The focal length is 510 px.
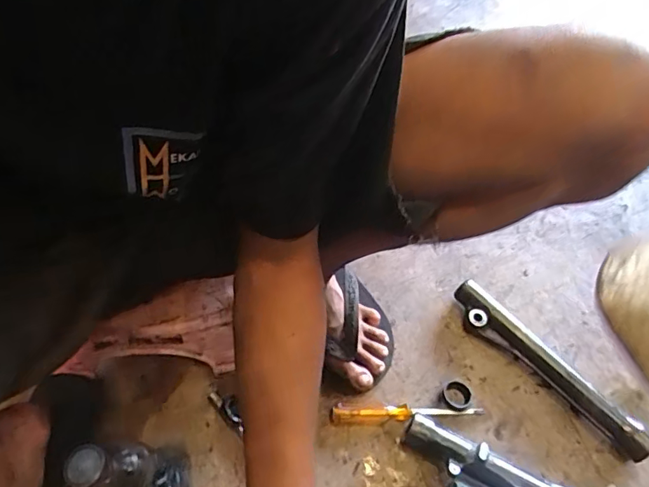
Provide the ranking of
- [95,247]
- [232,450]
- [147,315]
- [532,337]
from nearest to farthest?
1. [95,247]
2. [147,315]
3. [232,450]
4. [532,337]

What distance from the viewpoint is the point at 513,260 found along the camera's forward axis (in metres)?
0.781

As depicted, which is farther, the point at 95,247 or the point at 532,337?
the point at 532,337

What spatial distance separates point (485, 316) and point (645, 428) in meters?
0.219

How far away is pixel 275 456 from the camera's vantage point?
35.8 cm

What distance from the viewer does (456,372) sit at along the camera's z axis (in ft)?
2.229

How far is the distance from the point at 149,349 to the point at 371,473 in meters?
0.299

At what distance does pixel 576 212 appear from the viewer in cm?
84.5

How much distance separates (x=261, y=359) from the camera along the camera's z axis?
0.391 meters

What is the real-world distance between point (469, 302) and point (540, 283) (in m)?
0.127

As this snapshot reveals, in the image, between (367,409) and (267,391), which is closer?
(267,391)

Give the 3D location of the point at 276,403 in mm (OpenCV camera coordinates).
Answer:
(-36, 118, 374)

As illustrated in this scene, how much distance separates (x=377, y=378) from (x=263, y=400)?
300mm

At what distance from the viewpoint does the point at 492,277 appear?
2.542ft

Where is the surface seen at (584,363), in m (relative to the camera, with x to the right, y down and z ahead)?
(0.354, 0.164, 0.699)

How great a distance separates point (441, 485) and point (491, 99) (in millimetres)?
468

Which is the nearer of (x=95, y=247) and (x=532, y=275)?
(x=95, y=247)

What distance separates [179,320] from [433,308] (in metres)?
0.363

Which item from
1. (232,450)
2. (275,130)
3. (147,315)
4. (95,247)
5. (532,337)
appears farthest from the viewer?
(532,337)

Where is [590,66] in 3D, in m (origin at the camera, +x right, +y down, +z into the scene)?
(0.162, -0.107, 0.312)

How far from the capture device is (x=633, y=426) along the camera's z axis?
617mm

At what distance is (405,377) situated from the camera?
674 mm

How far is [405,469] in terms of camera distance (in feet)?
2.014
